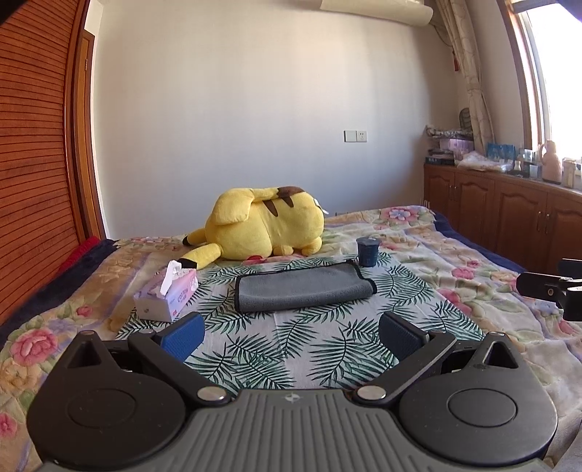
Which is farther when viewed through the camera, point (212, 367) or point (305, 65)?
point (305, 65)

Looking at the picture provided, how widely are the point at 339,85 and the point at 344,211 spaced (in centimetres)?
90.9

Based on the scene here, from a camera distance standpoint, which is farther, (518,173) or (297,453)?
(518,173)

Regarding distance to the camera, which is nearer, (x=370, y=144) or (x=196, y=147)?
(x=196, y=147)

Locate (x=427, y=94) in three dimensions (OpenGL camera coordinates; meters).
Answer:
(1.040, 1.225, -1.662)

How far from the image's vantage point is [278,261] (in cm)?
79.1

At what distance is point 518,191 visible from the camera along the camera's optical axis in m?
1.001

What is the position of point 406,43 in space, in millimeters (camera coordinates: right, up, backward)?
(876, 1625, -1504)

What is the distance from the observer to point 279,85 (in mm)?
1552

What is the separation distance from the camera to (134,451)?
0.116ft

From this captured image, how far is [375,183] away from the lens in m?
1.860

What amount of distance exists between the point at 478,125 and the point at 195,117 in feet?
6.336

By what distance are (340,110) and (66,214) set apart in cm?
169.9

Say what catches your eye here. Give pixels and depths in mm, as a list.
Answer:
- small dark blue cup (368, 251): 673 mm
- bed (473, 261): 699 mm
- palm-leaf cloth (291, 344): 417 mm
- yellow plush toy (265, 227): 824 mm
- tissue box (167, 296): 473 mm

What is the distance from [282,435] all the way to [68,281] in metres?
0.835

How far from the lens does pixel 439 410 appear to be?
49mm

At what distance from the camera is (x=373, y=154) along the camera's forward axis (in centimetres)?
178.5

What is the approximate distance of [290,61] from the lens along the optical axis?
4.916 ft
